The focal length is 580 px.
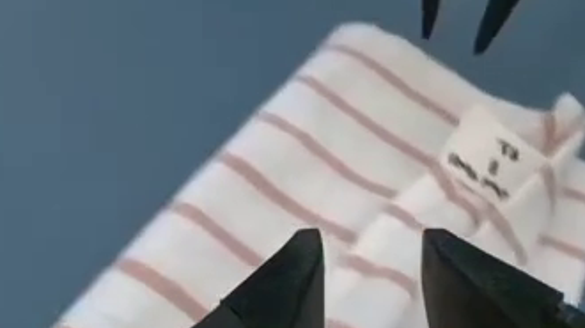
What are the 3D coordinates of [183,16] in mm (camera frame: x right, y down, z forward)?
(-66, -90, 354)

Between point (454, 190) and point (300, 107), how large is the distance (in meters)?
0.087

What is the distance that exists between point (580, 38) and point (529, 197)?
18.9 cm

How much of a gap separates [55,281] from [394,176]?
0.161 meters

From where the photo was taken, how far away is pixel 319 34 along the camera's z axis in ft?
1.181

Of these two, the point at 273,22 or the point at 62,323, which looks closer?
the point at 62,323

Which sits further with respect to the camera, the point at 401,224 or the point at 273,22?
the point at 273,22

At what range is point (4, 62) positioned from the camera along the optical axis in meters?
0.308

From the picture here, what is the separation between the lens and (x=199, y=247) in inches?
9.43

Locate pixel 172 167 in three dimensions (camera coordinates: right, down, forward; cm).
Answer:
(-5.6, 0.2, 27.5)

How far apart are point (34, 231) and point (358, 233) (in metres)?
0.139

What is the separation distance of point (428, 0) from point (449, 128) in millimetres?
70

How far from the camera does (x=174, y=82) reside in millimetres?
315

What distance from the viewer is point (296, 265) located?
8.8 centimetres

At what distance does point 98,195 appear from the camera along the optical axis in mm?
260

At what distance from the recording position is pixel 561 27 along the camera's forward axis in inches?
16.12

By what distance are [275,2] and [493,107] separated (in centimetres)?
15.4

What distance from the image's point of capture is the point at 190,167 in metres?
0.276

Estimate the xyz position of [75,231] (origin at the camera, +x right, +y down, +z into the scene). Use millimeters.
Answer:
(-91, 28, 246)

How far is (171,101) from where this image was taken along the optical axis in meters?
0.304
